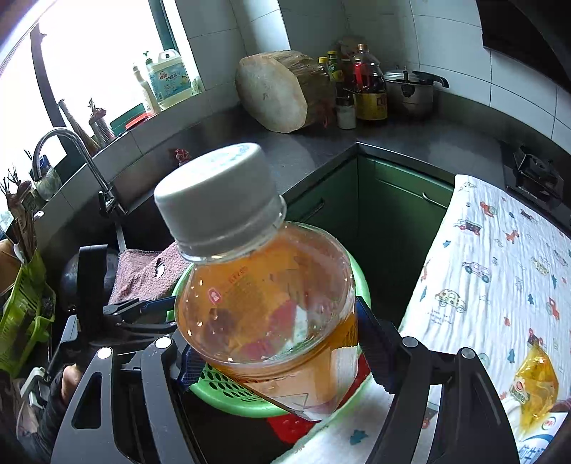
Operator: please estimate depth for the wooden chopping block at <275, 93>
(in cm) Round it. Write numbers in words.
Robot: fifty-six centimetres
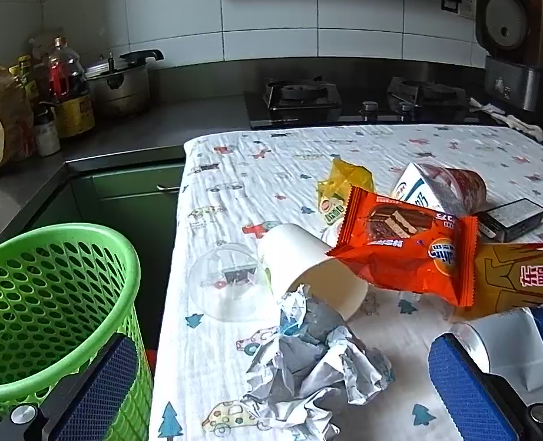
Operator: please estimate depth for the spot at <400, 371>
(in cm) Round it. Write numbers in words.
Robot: twenty-four centimetres
